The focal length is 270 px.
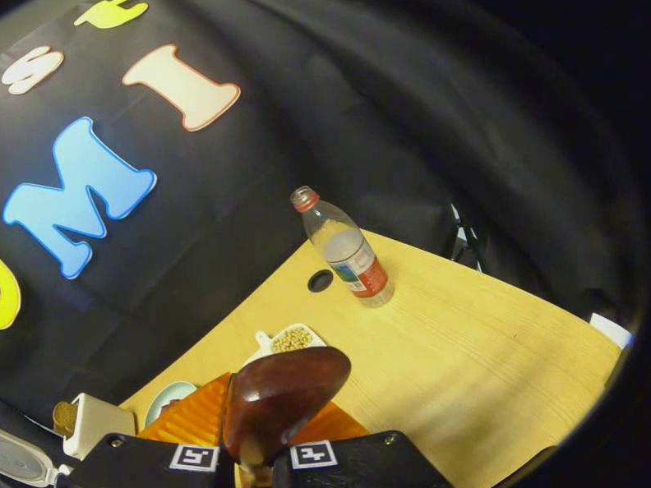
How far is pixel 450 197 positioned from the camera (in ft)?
2.160

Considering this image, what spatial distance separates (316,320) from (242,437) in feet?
1.220

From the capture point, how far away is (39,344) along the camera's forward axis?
0.347m

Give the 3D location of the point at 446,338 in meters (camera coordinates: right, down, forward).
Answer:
(0.156, 0.121, 0.281)

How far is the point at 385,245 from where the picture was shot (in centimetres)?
46.7

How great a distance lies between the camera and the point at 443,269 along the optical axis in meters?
0.360

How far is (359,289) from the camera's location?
0.345m

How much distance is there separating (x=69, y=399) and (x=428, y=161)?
4.337 ft

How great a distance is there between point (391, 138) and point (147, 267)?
0.671 meters

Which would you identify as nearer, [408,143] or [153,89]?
[153,89]

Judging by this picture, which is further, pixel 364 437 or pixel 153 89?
pixel 153 89

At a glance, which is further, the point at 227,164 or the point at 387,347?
the point at 227,164

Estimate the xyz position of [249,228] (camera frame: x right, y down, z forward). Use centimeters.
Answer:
(-17.2, -4.1, 58.6)

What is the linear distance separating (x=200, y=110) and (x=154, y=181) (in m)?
0.212

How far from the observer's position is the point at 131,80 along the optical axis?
1.207 feet

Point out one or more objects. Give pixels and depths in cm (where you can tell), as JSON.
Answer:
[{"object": "dark wooden spoon", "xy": [281, 397], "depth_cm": 5.5}, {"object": "wooden table", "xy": [462, 372]}, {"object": "cooker lid", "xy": [6, 455]}, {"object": "water bottle", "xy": [347, 249]}]

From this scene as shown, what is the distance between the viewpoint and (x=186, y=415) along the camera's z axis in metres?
0.076

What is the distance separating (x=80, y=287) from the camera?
41.9 centimetres
